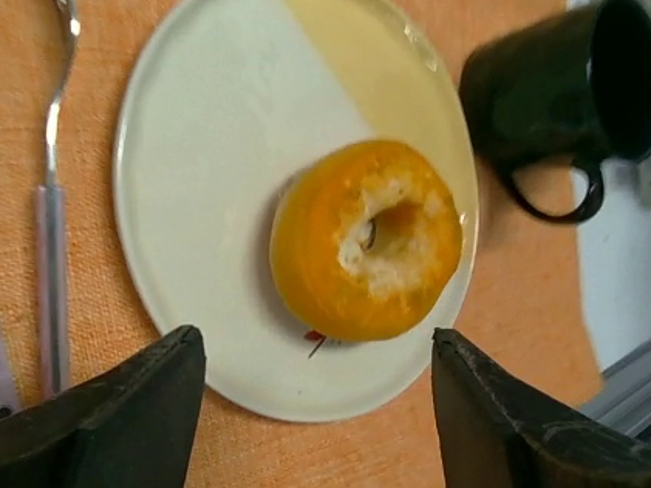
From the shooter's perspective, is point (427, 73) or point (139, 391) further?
point (427, 73)

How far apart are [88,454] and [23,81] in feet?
0.544

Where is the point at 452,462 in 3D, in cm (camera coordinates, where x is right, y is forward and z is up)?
(2.5, 11.9, -4.4)

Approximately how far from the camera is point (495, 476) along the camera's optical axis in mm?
85

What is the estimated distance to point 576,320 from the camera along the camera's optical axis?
1.400 ft

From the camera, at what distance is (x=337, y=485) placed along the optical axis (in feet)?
0.934

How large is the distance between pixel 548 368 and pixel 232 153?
0.272 metres

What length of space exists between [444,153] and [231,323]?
0.158 metres

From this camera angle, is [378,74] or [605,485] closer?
[605,485]

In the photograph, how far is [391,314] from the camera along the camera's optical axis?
255 mm

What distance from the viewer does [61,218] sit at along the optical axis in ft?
0.669

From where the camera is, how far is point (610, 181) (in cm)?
49.3

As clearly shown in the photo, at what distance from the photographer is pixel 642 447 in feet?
0.244

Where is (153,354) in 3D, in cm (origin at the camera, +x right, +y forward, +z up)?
(-3.4, 12.0, -2.2)

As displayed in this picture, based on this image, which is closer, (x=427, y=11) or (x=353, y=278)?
(x=353, y=278)

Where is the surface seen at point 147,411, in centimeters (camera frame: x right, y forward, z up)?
(-3.1, 10.4, -2.9)

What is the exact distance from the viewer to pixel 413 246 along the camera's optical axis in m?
0.273

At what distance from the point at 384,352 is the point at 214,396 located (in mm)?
93

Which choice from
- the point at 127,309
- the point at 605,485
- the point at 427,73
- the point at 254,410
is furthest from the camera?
the point at 427,73

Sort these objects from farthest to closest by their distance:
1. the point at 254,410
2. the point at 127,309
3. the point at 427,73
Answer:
the point at 427,73, the point at 254,410, the point at 127,309

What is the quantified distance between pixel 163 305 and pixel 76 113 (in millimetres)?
75

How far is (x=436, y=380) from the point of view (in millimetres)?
136

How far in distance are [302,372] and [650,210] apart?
0.422m
